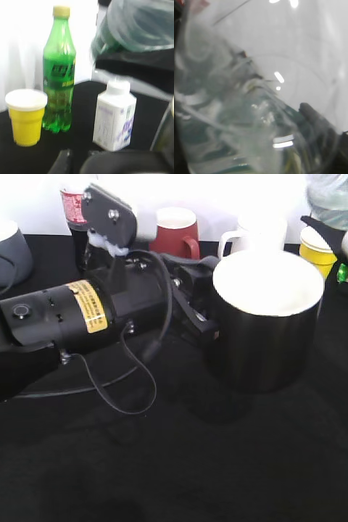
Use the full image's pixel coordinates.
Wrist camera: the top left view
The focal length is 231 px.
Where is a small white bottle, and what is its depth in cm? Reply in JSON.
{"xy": [114, 118], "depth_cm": 38.8}
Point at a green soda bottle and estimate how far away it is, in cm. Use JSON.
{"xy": [59, 70], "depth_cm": 40.6}
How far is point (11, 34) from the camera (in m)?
0.50
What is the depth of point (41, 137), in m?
0.44
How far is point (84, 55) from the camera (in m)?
0.74
